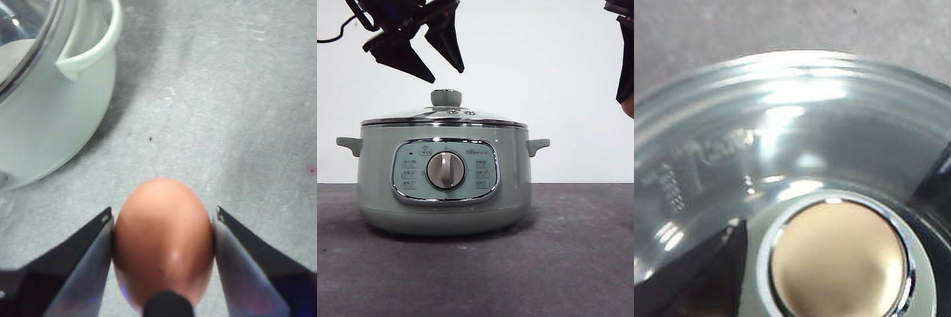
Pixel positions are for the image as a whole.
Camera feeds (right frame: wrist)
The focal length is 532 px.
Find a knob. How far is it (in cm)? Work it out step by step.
Position in the image: (836, 271)
Edges: (784, 305), (894, 230)
Size in the image = √((894 − 784)² + (305 − 230)²) = 133 px
Real size ≈ 3.8 cm
Distance = focal length × real size / size in the image = 532 × 3.8 / 133 = 15.2 cm
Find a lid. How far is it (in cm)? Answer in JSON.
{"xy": [688, 163], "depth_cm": 24.3}
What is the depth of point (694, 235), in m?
0.265
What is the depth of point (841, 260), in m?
0.152
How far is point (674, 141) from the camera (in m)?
0.234
